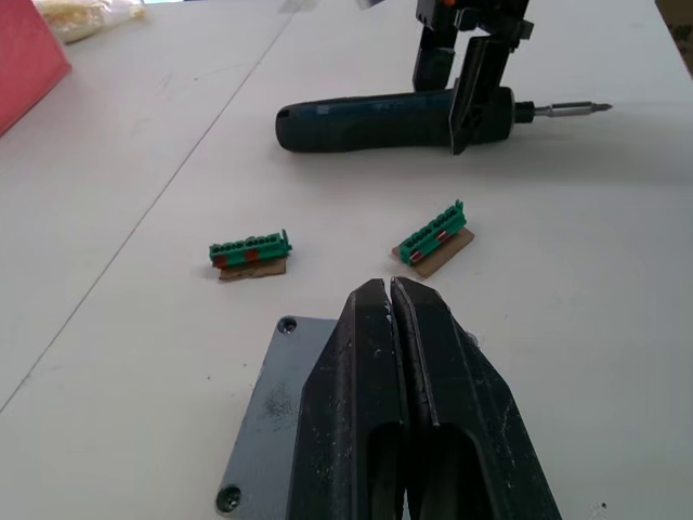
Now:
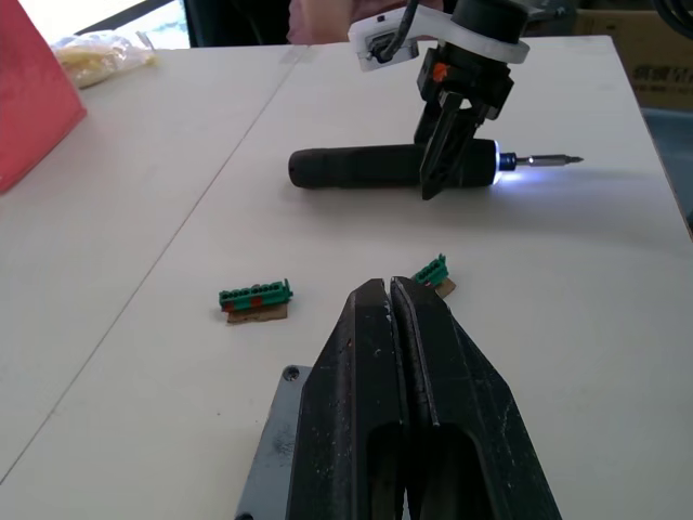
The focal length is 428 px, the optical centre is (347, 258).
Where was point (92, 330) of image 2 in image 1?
[72, 290]
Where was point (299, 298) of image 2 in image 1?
[298, 252]
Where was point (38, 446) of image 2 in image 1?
[10, 413]
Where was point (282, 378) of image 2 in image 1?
[276, 331]
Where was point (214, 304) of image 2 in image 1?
[205, 261]
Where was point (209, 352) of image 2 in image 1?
[199, 312]
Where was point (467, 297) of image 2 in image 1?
[486, 249]
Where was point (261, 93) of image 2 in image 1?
[257, 45]
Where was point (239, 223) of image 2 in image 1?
[233, 177]
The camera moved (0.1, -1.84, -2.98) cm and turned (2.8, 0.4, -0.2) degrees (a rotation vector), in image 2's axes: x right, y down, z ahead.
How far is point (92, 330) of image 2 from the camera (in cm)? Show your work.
Match in image 1: (72, 290)
Lens distortion: small
Corrected for the turn = (72, 290) rotated by (-2.8, -0.4, 0.2) degrees = (66, 310)
Parallax in x = 66 - 92 = -26 px
Pixels from centre = 66 - 347 = -281 px
Depth = (focal length * move right - pixels from centre * move ahead) / parallax = (428 * 0.1 - (-281) * (-2.98)) / (-26) = (42.8 - 837.38) / (-26) = -794.58 / (-26) = 30.6 cm
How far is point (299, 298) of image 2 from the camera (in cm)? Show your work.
Match in image 1: (298, 252)
Lens distortion: small
Corrected for the turn = (298, 252) rotated by (-2.8, -0.4, 0.2) degrees = (295, 273)
Parallax in y = 273 - 298 = -25 px
Pixels from centre = 273 - 258 = 15 px
Depth = (focal length * move down - pixels from centre * move ahead) / parallax = (428 * (-1.84) - 15 * (-2.98)) / (-25) = (-787.52 - (-44.7)) / (-25) = -742.82 / (-25) = 29.7 cm
